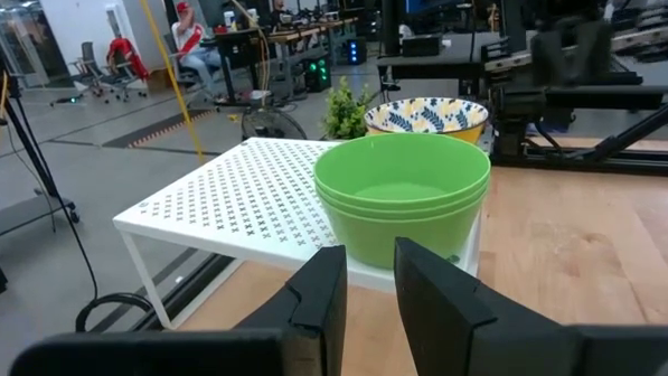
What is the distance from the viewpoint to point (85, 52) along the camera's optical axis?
5164mm

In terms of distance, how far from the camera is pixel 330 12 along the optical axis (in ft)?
17.19

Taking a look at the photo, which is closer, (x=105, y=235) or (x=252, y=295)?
(x=252, y=295)

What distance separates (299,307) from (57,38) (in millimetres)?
6594

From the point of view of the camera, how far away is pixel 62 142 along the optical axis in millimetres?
4182

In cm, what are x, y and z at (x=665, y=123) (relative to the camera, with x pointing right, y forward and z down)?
(54.0, 58.7, -10.5)

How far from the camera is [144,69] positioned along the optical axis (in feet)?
17.69

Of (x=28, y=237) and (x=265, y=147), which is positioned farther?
(x=28, y=237)

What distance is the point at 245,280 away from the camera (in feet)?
1.63

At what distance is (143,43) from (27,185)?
3.25 metres

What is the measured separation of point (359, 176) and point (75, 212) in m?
2.97

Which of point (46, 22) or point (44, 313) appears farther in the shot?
point (46, 22)

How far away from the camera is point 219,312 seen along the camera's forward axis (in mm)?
444

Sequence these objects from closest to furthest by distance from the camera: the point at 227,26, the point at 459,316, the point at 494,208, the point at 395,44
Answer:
the point at 459,316
the point at 494,208
the point at 395,44
the point at 227,26

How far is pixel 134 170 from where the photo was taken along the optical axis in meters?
3.20

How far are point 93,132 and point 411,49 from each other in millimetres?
4658

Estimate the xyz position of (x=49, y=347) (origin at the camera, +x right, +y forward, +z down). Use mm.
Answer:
(-28, 35, 16)

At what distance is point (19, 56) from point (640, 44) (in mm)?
6598

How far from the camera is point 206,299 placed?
18.43 inches

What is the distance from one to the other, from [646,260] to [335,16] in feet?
17.88

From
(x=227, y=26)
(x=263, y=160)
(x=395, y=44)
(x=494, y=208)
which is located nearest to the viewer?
(x=263, y=160)

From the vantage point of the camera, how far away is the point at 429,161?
30.4 centimetres

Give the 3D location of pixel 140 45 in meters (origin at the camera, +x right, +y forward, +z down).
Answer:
(-2.897, 5.345, -2.133)
